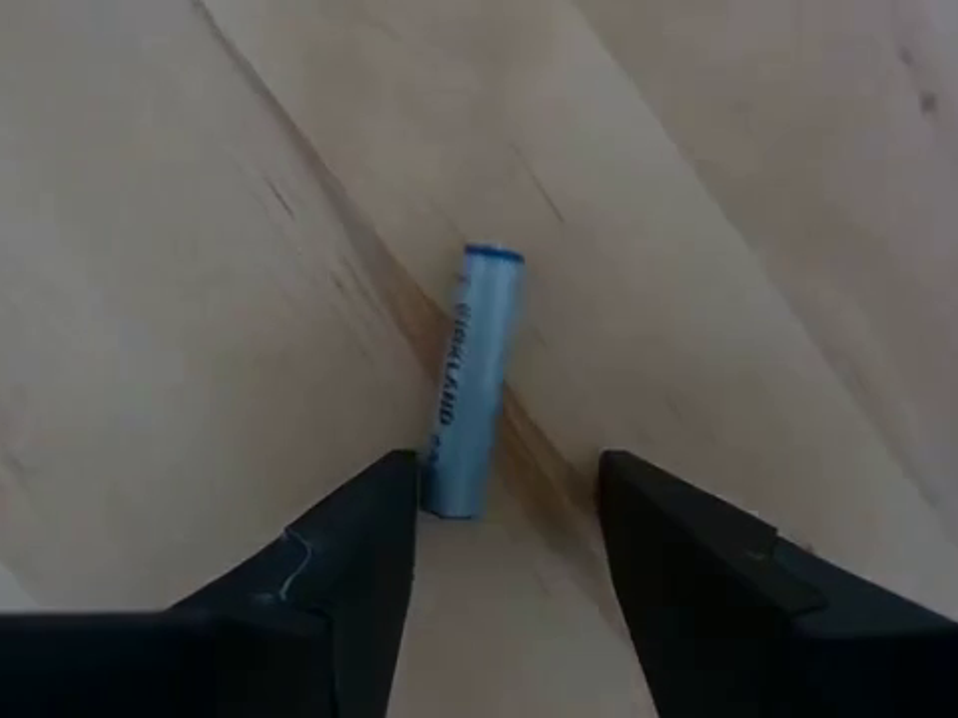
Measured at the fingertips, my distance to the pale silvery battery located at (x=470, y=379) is 20 millimetres.
